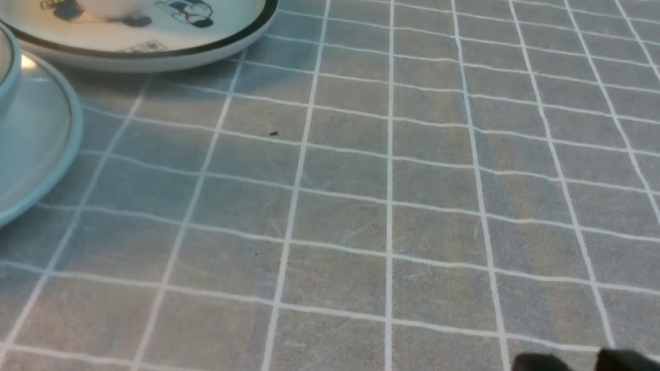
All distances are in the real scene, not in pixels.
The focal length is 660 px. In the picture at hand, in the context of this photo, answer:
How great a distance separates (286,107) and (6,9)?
0.181 meters

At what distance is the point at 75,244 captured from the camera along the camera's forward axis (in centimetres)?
29.3

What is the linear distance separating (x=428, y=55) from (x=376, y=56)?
37 mm

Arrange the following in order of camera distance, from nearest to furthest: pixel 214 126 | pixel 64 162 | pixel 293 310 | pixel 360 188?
pixel 293 310
pixel 64 162
pixel 360 188
pixel 214 126

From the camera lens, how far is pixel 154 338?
10.21 inches

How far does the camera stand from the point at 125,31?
0.427 metres

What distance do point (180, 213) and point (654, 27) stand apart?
42.5cm

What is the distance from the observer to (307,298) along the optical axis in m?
0.285

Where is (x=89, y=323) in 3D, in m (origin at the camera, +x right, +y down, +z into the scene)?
(-0.095, 0.055, 0.261)

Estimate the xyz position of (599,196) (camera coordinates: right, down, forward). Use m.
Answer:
(0.148, 0.006, 0.365)

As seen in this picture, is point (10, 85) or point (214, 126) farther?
point (214, 126)

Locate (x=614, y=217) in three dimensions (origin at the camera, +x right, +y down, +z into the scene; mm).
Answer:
(151, 17, 352)

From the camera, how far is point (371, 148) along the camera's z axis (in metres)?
0.374

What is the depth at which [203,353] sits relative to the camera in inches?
10.10

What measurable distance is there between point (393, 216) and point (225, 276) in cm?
9.2

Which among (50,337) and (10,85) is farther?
(10,85)

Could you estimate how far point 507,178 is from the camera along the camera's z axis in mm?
368

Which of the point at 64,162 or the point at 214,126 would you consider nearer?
the point at 64,162

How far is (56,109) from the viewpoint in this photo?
0.336 m

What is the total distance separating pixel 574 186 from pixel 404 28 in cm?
18.5

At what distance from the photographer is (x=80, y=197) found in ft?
1.034

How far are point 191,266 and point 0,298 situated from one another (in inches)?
2.98

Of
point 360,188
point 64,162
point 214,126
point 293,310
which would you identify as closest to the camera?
point 293,310
